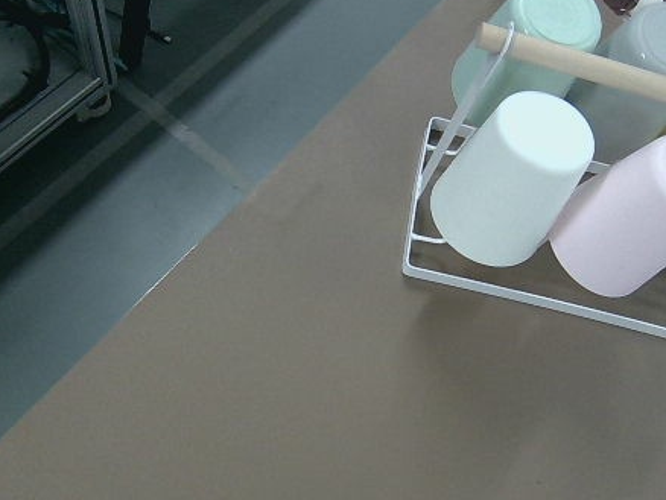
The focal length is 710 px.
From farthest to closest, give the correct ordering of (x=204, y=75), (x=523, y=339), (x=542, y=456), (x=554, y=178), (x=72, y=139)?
(x=204, y=75)
(x=72, y=139)
(x=523, y=339)
(x=542, y=456)
(x=554, y=178)

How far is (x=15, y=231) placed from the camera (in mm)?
1350

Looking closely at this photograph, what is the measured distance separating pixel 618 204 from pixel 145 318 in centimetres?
29.6

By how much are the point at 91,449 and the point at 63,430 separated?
0.81 inches

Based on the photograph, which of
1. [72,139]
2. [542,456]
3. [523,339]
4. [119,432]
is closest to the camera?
[119,432]

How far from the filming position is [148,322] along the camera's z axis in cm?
45.8

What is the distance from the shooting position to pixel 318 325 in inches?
18.81

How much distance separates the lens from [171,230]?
139.7 cm

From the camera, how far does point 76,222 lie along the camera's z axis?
4.510ft

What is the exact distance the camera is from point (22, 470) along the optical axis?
40.9 centimetres

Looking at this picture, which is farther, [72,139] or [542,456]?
[72,139]

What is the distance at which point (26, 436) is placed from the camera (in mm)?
417

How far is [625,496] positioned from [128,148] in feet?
4.023

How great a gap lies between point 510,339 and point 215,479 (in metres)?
0.224

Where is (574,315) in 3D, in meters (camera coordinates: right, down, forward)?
(0.177, 0.048, 0.515)

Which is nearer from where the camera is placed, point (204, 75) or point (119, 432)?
point (119, 432)

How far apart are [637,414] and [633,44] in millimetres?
250

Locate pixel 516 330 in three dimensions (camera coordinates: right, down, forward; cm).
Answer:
(13.1, 5.8, 50.1)

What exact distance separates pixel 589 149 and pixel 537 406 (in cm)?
19.2

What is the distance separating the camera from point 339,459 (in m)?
0.443

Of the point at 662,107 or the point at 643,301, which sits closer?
the point at 662,107

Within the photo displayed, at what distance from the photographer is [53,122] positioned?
1.328 metres

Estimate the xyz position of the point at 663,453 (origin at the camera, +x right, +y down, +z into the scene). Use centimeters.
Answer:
(23.1, 14.2, 48.1)
